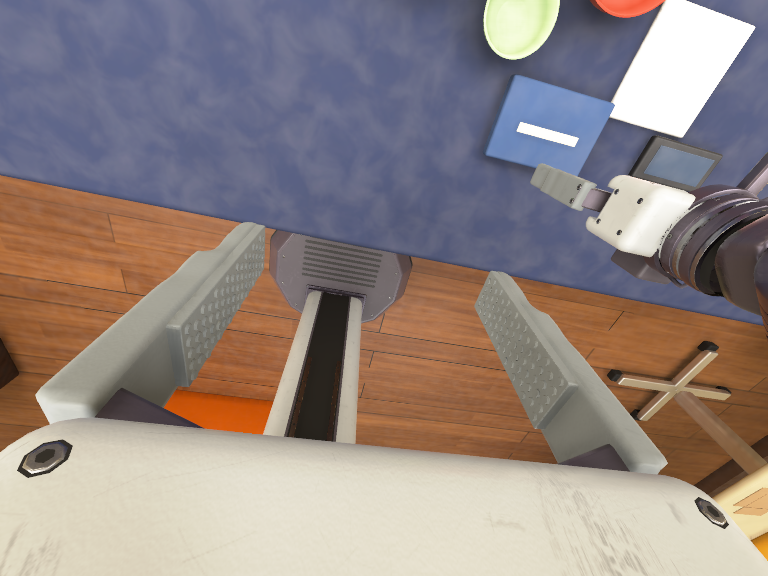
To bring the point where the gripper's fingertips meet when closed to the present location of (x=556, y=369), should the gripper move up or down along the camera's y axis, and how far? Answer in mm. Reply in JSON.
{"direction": "down", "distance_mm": 34}

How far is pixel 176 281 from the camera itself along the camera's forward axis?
0.285 feet

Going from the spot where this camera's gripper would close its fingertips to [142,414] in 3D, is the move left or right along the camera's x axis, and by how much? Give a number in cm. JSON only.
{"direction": "left", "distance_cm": 4.3}

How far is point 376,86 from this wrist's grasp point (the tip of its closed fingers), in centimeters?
36.9

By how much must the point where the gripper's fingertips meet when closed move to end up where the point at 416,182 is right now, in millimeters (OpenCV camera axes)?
(53, -155, 330)

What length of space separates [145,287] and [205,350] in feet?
5.537

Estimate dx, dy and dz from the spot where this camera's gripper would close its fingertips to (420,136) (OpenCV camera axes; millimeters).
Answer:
(55, -209, 296)

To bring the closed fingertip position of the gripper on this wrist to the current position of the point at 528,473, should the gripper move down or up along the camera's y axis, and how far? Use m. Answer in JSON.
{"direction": "down", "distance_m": 0.038}

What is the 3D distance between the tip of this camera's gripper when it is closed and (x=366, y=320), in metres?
1.106

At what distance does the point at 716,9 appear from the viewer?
0.378 metres

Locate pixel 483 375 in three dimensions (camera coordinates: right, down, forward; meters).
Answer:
(0.582, 0.511, 1.797)

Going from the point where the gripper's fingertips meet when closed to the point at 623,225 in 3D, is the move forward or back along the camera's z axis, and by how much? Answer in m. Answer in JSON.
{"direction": "forward", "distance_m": 0.079}

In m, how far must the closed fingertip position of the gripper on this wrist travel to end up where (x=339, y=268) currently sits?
0.981

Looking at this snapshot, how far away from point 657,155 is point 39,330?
7.888 feet

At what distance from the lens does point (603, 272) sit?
572mm

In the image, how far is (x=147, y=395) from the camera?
0.071 m

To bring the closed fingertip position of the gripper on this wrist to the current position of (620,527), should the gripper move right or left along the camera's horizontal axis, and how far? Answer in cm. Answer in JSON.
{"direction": "right", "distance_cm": 3.6}

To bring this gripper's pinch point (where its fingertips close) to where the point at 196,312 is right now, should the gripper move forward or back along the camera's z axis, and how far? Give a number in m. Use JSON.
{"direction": "back", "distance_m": 0.065}

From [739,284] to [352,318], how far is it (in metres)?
0.924

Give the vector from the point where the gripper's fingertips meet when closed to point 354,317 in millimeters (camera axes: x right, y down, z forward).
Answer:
(-99, 110, 910)
